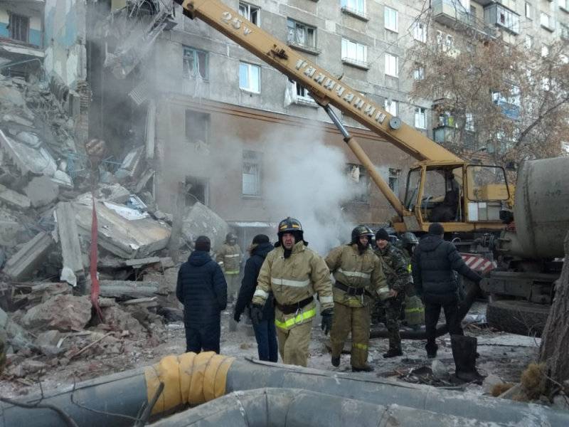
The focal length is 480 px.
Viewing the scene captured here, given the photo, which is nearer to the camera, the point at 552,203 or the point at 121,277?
the point at 552,203

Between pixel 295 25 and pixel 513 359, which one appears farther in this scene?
pixel 295 25

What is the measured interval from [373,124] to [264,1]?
34.1ft

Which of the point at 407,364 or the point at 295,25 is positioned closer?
the point at 407,364

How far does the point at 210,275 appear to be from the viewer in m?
5.21

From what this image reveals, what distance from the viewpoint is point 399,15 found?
2325 centimetres

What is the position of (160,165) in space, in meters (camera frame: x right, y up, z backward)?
(-4.06, 1.57, -15.63)

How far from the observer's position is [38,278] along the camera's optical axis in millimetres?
9078

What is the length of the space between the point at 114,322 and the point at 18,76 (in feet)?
47.0

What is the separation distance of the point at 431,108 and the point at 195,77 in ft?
40.0

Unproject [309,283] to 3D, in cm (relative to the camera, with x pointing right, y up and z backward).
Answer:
(25, -69, -469)

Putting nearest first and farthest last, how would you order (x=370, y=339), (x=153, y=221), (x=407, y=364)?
(x=407, y=364) → (x=370, y=339) → (x=153, y=221)

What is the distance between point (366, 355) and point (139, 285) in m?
5.05

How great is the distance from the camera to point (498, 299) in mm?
5680

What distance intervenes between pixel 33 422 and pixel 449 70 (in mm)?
16869

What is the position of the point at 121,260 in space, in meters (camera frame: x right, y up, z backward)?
(-3.43, -0.98, -10.04)

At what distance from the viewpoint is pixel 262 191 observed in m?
18.1

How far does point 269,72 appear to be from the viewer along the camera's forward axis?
61.2 ft

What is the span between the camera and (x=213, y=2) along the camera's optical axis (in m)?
10.3

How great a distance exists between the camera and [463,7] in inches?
157

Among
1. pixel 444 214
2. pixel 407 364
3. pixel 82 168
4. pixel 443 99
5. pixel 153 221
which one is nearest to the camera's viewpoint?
pixel 407 364

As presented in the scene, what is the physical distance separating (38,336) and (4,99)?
11199mm

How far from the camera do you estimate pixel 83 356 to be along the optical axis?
20.6ft
